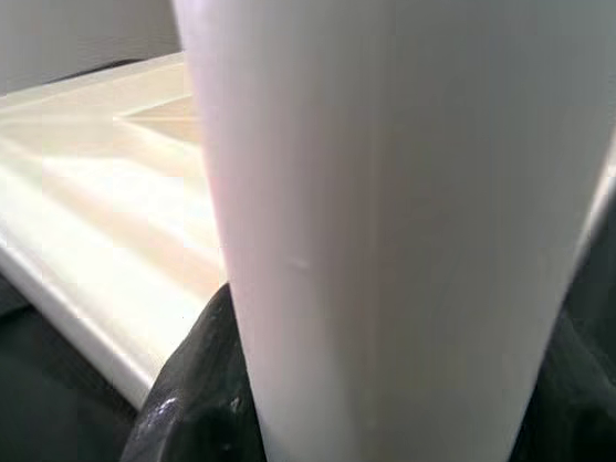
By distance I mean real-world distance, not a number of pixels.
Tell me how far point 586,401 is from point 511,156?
33 mm

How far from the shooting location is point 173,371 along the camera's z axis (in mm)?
63

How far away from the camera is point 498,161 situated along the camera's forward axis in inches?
1.98

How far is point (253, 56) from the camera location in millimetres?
51

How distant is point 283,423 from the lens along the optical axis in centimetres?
6.1

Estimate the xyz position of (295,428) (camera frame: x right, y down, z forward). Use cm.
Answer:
(-0.2, 2.6, 6.0)

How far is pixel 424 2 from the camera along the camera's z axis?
4.4 centimetres

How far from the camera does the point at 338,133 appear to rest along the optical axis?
5.1 centimetres

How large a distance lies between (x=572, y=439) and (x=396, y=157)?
43 mm

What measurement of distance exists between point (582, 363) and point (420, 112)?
40 mm

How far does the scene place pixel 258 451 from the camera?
0.063m

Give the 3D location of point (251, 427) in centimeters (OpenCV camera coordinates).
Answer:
(-0.8, 2.7, 6.1)

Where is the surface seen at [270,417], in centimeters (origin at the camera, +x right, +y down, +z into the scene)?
(-0.5, 2.6, 6.3)

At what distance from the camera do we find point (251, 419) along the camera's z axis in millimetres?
62

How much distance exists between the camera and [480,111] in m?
0.048

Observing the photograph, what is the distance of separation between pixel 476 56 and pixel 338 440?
0.049 m
